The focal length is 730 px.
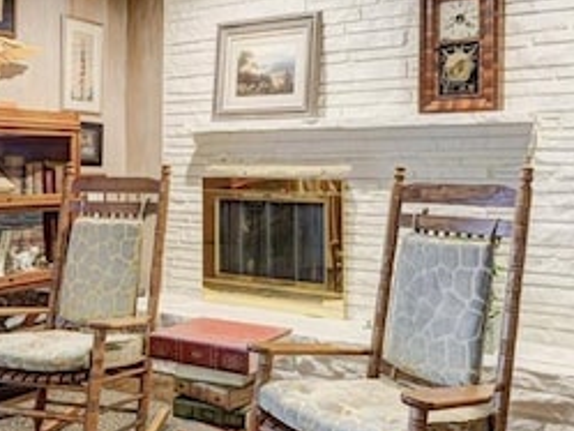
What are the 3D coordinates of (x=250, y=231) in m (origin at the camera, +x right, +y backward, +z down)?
(-0.22, -4.27, 0.08)

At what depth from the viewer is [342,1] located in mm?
3845

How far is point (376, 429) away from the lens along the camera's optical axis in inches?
75.9

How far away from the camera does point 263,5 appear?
4122 mm

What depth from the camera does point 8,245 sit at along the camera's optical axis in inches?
150

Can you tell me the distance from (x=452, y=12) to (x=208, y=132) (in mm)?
1607

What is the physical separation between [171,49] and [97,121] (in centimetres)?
66

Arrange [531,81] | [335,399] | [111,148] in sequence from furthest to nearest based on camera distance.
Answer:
[111,148] > [531,81] > [335,399]

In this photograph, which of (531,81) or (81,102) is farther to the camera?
(81,102)

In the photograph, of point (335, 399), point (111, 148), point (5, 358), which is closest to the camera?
point (335, 399)

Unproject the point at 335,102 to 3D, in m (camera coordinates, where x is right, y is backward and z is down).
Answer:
(0.26, -3.89, -0.62)

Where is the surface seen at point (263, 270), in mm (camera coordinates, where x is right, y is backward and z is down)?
(-135, -4221, 305)

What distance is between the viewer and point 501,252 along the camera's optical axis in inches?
127

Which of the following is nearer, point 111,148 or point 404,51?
point 404,51

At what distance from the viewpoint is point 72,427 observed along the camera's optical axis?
337cm

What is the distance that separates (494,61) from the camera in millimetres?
3360

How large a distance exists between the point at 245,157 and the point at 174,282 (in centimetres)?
94

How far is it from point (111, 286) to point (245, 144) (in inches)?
57.4

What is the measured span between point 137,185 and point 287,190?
1.12 meters

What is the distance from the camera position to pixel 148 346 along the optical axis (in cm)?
270

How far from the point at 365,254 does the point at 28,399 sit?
1.80m

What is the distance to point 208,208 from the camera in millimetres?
4396

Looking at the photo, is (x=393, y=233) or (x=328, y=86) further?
(x=328, y=86)
